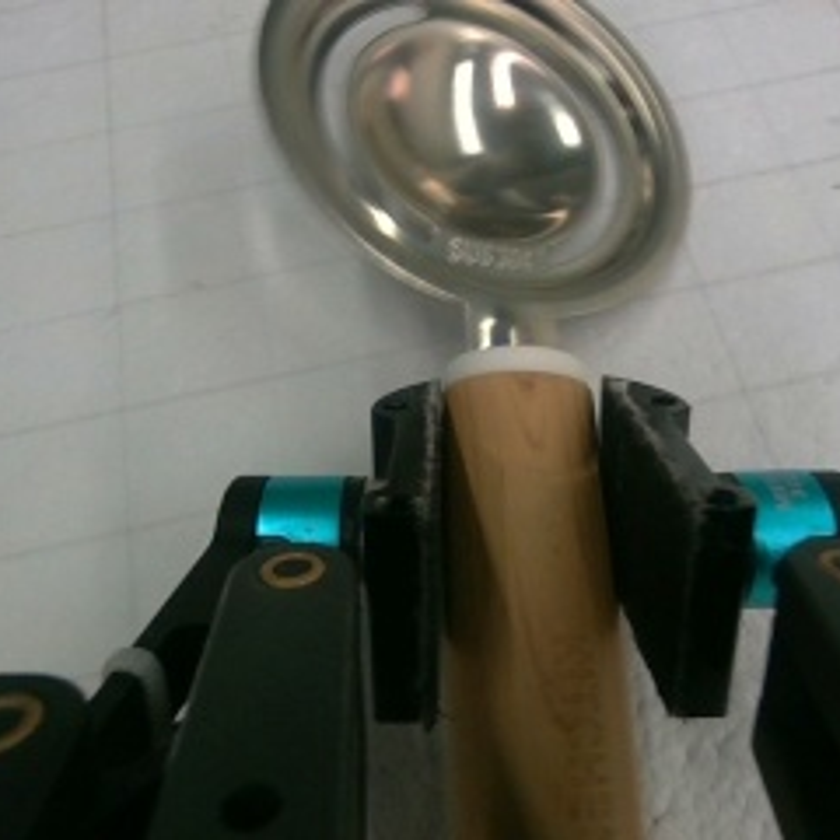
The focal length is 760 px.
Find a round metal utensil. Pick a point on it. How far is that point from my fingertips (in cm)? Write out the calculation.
Where the fingertips would meet: pixel (505, 476), depth ≈ 11.2 cm
Round metal utensil: pixel (474, 124), depth ≈ 10.8 cm
Forward = object depth − fingertip depth = 10.8 − 11.2 = -0.4 cm
Right of the fingertips ≈ -0.5 cm
Down from the fingertips ≈ -5.0 cm
Distance = √(forward² + right² + down²) = √((-0.4)² + (-0.5)² + (-5.0)²) = 5.0 cm
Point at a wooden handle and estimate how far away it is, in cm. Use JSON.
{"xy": [544, 785], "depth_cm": 7.2}
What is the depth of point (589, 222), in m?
0.105
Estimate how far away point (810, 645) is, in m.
0.061
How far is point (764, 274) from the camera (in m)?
0.120
